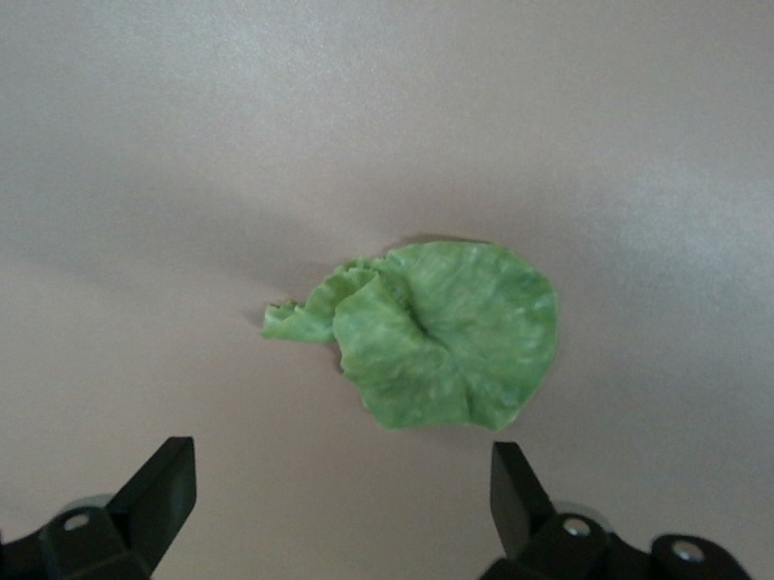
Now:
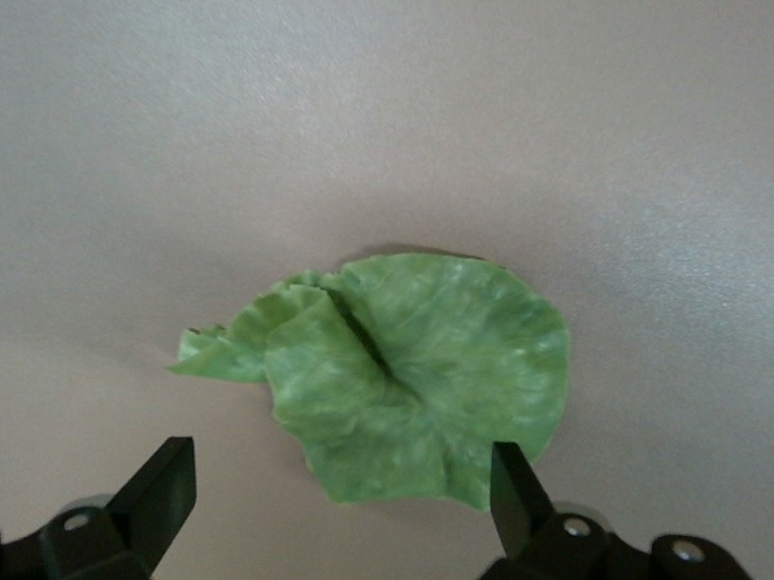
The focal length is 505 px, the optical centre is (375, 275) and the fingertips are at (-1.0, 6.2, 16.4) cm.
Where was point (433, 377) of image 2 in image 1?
[457, 332]
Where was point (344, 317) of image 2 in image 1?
[390, 290]
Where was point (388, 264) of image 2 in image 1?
[422, 250]
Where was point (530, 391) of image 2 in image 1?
[529, 339]
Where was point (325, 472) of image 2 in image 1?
[377, 408]
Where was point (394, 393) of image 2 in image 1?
[429, 345]
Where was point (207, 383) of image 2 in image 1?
[288, 344]
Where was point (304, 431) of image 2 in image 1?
[361, 377]
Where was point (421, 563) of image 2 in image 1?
[451, 474]
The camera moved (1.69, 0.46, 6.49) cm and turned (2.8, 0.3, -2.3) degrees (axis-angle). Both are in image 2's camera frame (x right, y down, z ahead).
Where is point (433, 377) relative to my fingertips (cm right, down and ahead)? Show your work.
Match in image 1: (457, 332)
Lens distortion: small
Corrected for the turn = (457, 332) rotated by (-2.8, -0.3, 2.3) degrees = (452, 360)
Parallax in x = 452 − 433 = 19 px
Pixels from centre = 452 − 375 = 77 px
Depth = (focal length × move right − pixels from centre × move ahead) ÷ parallax = (505 × 1.69 − 77 × 6.49) ÷ 19 = (853.45 − 499.73) ÷ 19 = 353.72 ÷ 19 = 18.6 cm
Right of the camera = (x − centre x) × depth ÷ focal length = (433 − 375) × 18.6 ÷ 505 = 2.1 cm
Down from the camera = (y − centre y) × depth ÷ focal length = (377 − 275) × 18.6 ÷ 505 = 3.8 cm
From the fingertips = (right, down, depth) − fingertips = (2.1, 3.8, 18.6) − (-1.0, 6.2, 16.4) = (3.1, -2.4, 2.2) cm
Between the fingers? no
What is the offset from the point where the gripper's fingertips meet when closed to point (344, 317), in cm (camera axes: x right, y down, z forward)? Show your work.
Match in image 1: (390, 290)
Lens distortion: small
Corrected for the turn = (390, 290) rotated by (-2.8, -0.3, 2.3) degrees = (386, 315)
Parallax in x = 386 − 344 = 42 px
Pixels from centre = 386 − 375 = 11 px
Depth = (focal length × move right − pixels from centre × move ahead) ÷ parallax = (505 × 1.69 − 11 × 6.49) ÷ 42 = (853.45 − 71.39) ÷ 42 = 782.06 ÷ 42 = 18.6 cm
Right of the camera = (x − centre x) × depth ÷ focal length = (344 − 375) × 18.6 ÷ 505 = -1.1 cm
Down from the camera = (y − centre y) × depth ÷ focal length = (317 − 275) × 18.6 ÷ 505 = 1.5 cm
From the fingertips = (right, down, depth) − fingertips = (-1.1, 1.5, 18.6) − (-1.0, 6.2, 16.4) = (-0.1, -4.7, 2.2) cm
Between the fingers? no
